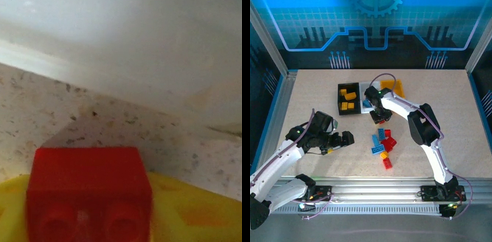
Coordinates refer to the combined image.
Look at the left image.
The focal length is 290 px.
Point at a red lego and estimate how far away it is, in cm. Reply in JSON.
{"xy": [89, 184], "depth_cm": 7.3}
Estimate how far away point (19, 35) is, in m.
0.047
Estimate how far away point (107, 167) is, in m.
0.079
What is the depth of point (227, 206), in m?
0.067
